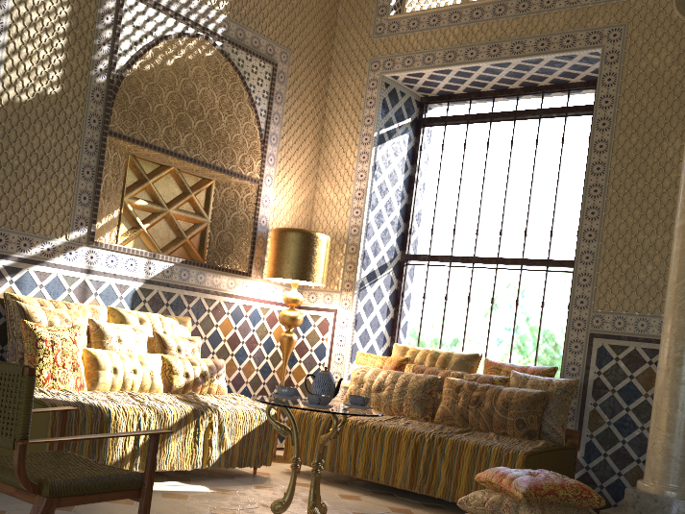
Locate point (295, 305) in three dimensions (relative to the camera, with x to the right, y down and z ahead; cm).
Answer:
(-57, 59, 1034)

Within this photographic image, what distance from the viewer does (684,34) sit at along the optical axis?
353 inches

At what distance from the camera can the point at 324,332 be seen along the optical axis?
11.0 meters

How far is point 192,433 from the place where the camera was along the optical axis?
7964mm

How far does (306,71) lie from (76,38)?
3.58 meters

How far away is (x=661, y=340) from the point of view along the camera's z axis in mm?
7819

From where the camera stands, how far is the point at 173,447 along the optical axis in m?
7.76

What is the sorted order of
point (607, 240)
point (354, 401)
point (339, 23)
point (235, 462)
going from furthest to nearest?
point (339, 23)
point (607, 240)
point (235, 462)
point (354, 401)

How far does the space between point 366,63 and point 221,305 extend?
372 centimetres

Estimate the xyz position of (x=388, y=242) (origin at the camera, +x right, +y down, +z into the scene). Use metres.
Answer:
(0.61, -0.18, 11.42)

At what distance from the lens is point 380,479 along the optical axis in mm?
8652

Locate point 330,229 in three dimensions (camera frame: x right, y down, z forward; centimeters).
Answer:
(-16, -36, 1124)

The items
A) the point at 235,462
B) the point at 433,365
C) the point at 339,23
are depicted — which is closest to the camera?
the point at 235,462

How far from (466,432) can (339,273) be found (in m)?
3.19

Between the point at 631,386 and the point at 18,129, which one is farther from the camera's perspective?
the point at 631,386

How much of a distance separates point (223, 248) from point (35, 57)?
3243 mm

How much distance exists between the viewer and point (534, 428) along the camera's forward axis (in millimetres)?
8440

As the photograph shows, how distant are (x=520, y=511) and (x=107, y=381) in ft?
12.7

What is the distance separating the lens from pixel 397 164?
11508mm

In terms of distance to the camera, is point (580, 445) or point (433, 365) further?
point (433, 365)

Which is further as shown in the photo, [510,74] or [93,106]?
[510,74]

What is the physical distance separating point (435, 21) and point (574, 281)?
374 cm

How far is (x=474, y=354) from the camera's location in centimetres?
960
